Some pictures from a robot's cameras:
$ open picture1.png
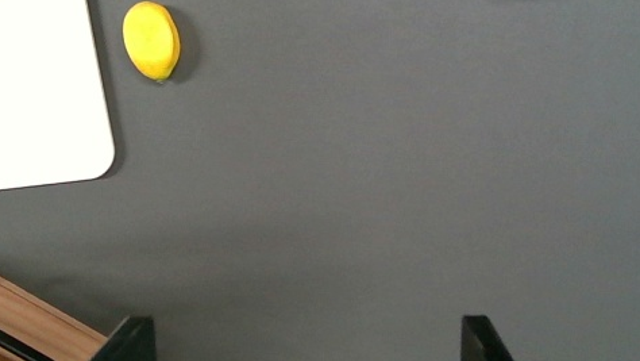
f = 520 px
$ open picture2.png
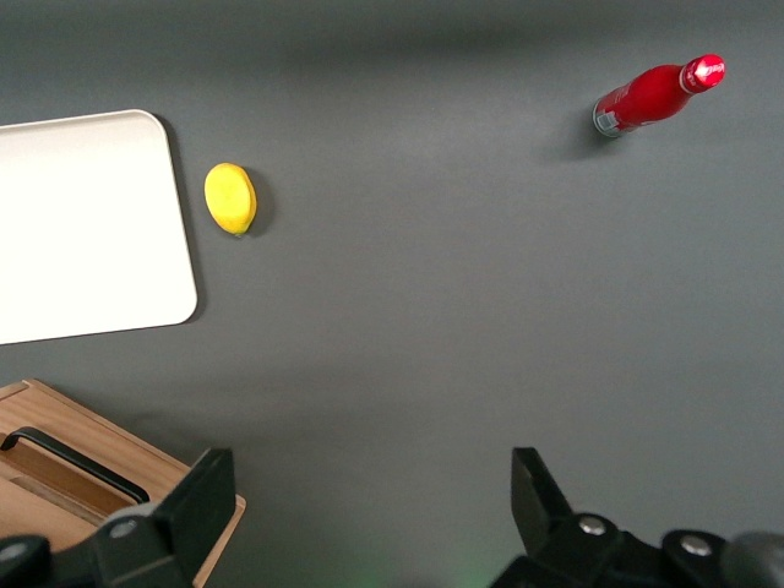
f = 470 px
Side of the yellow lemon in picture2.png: left.
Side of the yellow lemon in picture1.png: left.
